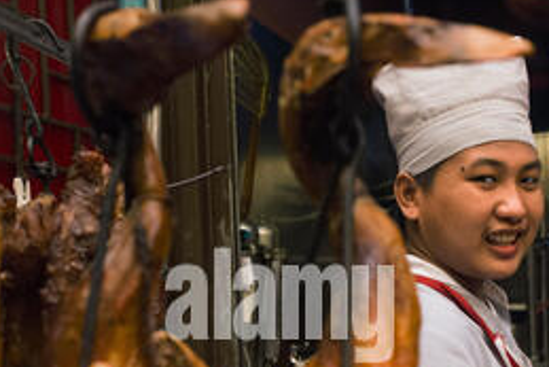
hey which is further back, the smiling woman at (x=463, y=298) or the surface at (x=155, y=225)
The smiling woman at (x=463, y=298)
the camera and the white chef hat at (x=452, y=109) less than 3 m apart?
Yes
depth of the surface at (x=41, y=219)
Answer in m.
1.562 m
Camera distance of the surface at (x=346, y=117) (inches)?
45.6 in
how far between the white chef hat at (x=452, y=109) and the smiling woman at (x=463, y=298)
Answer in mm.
260 mm
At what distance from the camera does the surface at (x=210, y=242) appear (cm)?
229.9 cm
